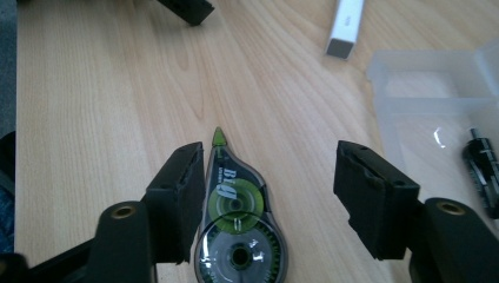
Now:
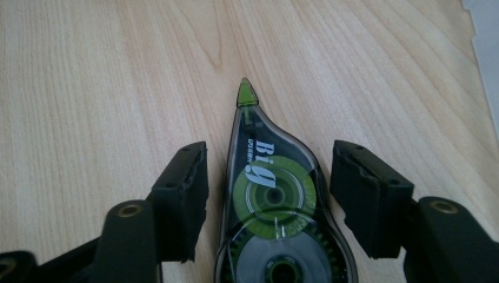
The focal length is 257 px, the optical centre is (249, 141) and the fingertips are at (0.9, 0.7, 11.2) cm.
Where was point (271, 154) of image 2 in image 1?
[234, 177]
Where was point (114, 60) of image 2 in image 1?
[127, 114]
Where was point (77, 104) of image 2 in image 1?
[99, 144]
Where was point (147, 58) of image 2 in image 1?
[151, 112]
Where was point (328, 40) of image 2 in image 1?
[277, 100]
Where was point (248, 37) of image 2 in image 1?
[222, 97]
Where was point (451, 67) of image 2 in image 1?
[359, 119]
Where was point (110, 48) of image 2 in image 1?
[124, 105]
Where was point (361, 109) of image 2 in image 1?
[298, 146]
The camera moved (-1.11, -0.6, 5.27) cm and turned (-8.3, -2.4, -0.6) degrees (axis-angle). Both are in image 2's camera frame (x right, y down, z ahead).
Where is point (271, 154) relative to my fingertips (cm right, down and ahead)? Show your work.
In image 1: (234, 177)
Lens distortion: small
Without the rotation = (234, 177) rotated by (8.3, 2.4, 0.6) degrees = (245, 139)
Disparity in x = 245 - 271 = -26 px
Pixels from centre = 245 - 249 = -4 px
Depth = (focal length * move right - pixels from centre * move ahead) / disparity = (257 * (-1.11) - (-4) * 5.27) / (-26) = (-285.27 - (-21.08)) / (-26) = -264.19 / (-26) = 10.2 cm
Right of the camera = (x - centre x) * depth / focal length = (271 - 249) * 10.2 / 257 = 0.9 cm
Down from the camera = (y - centre y) * depth / focal length = (154 - 141) * 10.2 / 257 = 0.5 cm
Offset = (right, down, depth) - fingertips = (0.9, 0.5, 10.2) - (0.9, 0.7, 11.2) = (0.0, -0.2, -1.0) cm
Is that point where the fingertips would close? yes
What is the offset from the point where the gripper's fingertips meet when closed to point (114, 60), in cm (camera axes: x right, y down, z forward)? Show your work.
In image 1: (127, 114)
Lens distortion: small
Without the rotation = (127, 114) rotated by (8.3, 2.4, 0.6) degrees = (137, 75)
Disparity in x = 137 - 114 = 23 px
Pixels from centre = 137 - 249 = -112 px
Depth = (focal length * move right - pixels from centre * move ahead) / disparity = (257 * (-1.11) - (-112) * 5.27) / 23 = (-285.27 - (-590.24)) / 23 = 304.97 / 23 = 13.3 cm
Right of the camera = (x - centre x) * depth / focal length = (114 - 249) * 13.3 / 257 = -7.0 cm
Down from the camera = (y - centre y) * depth / focal length = (60 - 141) * 13.3 / 257 = -4.2 cm
Offset = (right, down, depth) - fingertips = (-7.0, -4.2, 13.3) - (0.9, 0.7, 11.2) = (-7.9, -4.9, 2.1) cm
Is that point where the fingertips would close? no
